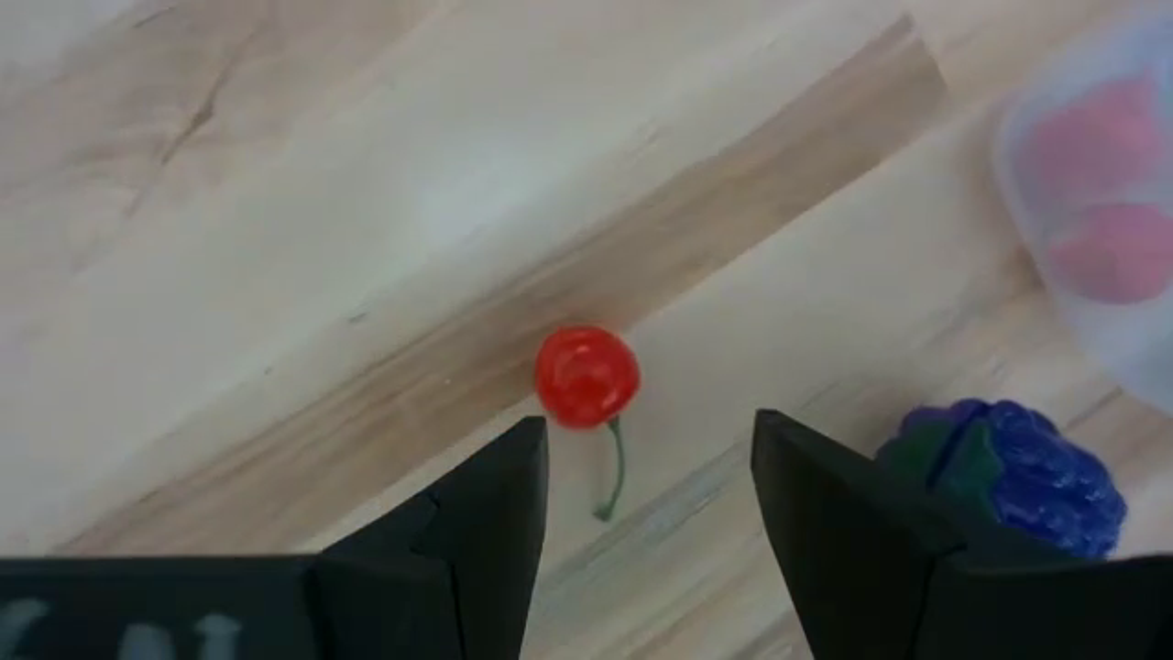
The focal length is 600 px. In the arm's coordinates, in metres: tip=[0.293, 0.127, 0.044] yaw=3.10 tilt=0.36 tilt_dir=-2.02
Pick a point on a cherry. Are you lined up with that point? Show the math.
Cherry: at (587, 376)
Going straight down, the gripper lands at: (613, 412)
Error right in the picture ≈ -0.006 m
Error up in the picture ≈ 0.009 m
Picture right, in the arm's axes = (cos(yaw), sin(yaw)) = (cos(3.10), sin(3.10)) = (-0.999, 0.042)
Picture up, in the arm's axes = (-sin(yaw), cos(yaw)) = (-0.042, -0.999)
Move = error right * picture right + error up * picture up = -0.006 * (-0.999, 0.042) + 0.009 * (-0.042, -0.999) = (0.006, -0.009) m
New position = tip + move = (0.293, 0.127) + (0.006, -0.009) = (0.299, 0.118) m
Distance to move = sqrt(0.006^2 + (-0.009)^2) = 0.011 m
Lined up (within 0.02 m)? 0.011 < 0.02, so yes
